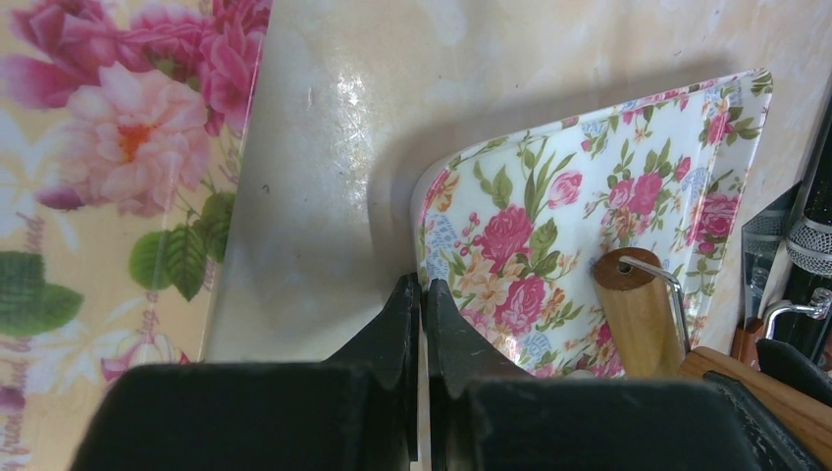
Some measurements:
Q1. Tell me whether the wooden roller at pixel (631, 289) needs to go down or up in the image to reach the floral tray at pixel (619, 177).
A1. up

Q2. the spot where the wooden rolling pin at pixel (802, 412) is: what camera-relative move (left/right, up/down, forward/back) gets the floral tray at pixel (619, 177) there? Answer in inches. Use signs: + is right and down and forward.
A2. [2.1, 3.7, -1.3]

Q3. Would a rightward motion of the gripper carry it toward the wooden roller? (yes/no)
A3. yes

